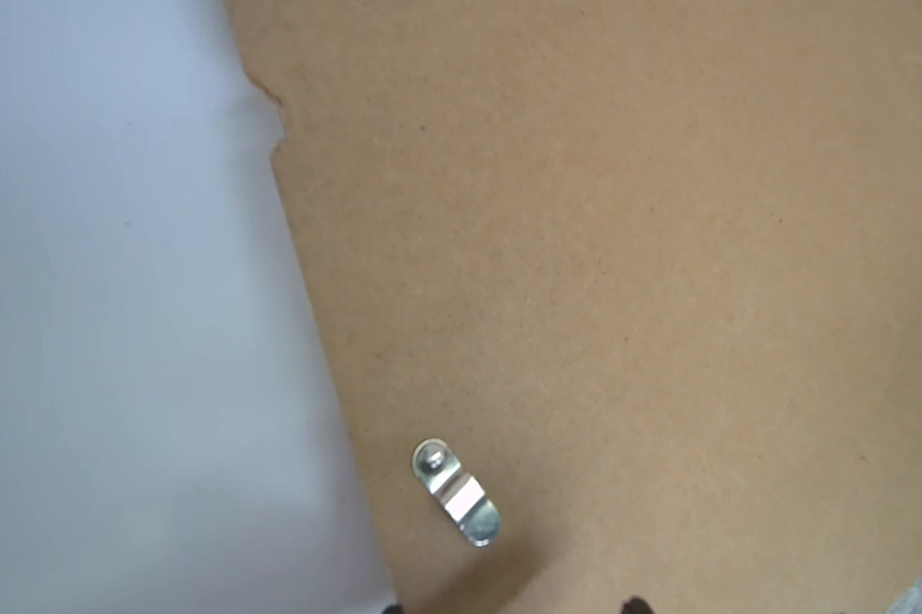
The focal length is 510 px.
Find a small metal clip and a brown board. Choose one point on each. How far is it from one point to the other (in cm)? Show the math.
Small metal clip: at (442, 477), depth ≈ 10.6 cm
Brown board: at (653, 149), depth ≈ 12.1 cm
Difference across the image ≈ 8.5 cm
Depth difference = 12.1 − 10.6 = 1.5 cm
Distance = √(difference across the image² + depth difference²) = √(8.5² + 1.5²) = 8.6 cm
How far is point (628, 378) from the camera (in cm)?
12.1
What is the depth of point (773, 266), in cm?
14.3
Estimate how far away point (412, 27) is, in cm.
9.4
